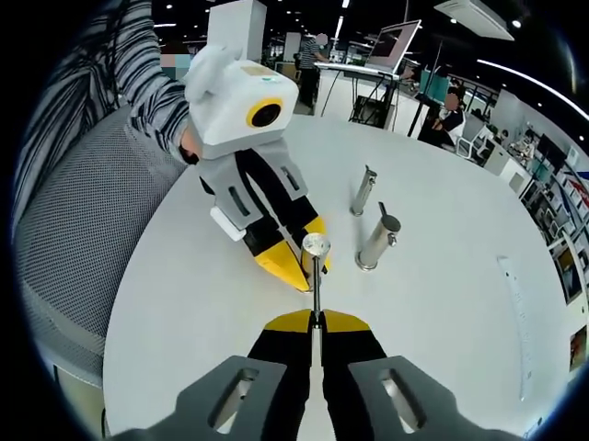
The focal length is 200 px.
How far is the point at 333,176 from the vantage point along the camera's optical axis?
0.973ft

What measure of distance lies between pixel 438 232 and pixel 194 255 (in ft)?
1.067

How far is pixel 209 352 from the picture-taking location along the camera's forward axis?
0.123 metres

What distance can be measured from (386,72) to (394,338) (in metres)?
0.637

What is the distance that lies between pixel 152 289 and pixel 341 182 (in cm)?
28.8

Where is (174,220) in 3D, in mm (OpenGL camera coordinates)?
(-167, 6, -206)

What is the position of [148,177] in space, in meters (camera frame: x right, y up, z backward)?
(-0.241, 0.072, -0.219)

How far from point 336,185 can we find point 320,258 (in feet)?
0.578

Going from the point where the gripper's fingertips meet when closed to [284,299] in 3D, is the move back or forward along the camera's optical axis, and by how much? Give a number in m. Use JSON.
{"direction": "forward", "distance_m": 0.041}

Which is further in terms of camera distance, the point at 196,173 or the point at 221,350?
the point at 196,173

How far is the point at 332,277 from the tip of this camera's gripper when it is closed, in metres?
0.065

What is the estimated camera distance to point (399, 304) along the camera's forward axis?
172 millimetres

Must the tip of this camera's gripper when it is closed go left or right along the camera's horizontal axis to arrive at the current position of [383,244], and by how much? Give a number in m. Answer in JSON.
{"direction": "right", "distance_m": 0.064}

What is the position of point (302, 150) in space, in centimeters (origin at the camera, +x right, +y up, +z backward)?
(-0.7, 13.8, -34.2)

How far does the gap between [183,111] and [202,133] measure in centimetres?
6.1

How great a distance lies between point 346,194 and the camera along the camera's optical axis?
0.892ft

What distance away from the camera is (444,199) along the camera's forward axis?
30.9cm

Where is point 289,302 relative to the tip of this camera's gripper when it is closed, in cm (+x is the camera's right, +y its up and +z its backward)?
(-1.9, -0.8, -3.9)

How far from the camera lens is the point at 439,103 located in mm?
1118

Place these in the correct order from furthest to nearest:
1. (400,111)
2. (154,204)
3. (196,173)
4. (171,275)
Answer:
(400,111)
(196,173)
(154,204)
(171,275)

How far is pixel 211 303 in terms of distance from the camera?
0.152 m

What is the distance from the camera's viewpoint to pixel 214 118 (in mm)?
97

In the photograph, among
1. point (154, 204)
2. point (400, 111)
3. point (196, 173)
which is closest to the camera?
point (154, 204)

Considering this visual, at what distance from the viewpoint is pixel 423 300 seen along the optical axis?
0.574ft

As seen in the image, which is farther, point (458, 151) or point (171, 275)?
point (458, 151)

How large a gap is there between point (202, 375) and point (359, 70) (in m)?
0.688

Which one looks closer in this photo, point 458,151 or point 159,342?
point 159,342
